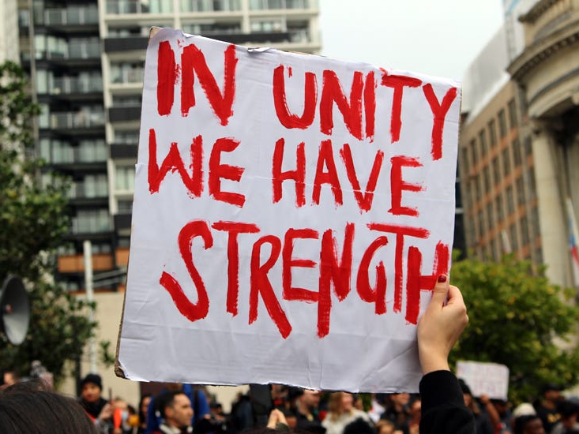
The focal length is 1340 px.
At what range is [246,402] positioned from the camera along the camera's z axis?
36.8 ft

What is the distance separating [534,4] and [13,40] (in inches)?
991

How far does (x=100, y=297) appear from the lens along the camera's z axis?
47.3 metres

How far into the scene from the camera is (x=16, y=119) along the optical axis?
2255cm

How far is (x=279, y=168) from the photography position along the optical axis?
167 inches

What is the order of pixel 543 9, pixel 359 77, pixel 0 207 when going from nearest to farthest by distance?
pixel 359 77 < pixel 0 207 < pixel 543 9

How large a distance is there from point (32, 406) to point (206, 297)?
1.80 meters

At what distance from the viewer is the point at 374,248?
14.1 ft

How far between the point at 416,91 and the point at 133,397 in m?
40.3

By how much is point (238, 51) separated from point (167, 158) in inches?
17.2

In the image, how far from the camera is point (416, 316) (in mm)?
4177

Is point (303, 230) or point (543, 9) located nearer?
point (303, 230)

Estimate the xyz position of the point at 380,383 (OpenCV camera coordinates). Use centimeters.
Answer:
(28, 51, 412)

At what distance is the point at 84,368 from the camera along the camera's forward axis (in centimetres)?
5659

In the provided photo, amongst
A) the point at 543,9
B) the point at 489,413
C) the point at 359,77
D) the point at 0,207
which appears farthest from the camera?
the point at 543,9

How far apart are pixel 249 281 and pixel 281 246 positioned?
0.49 ft

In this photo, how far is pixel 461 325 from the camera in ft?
12.2

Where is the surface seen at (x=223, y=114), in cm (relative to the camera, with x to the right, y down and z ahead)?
(-21, -33, 426)

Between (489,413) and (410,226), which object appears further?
(489,413)

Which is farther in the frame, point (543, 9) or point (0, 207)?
point (543, 9)

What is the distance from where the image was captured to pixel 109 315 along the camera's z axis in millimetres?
46512

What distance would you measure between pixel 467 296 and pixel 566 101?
1512 centimetres

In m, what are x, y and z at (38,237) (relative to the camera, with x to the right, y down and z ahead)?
(-4.07, 0.34, 21.68)
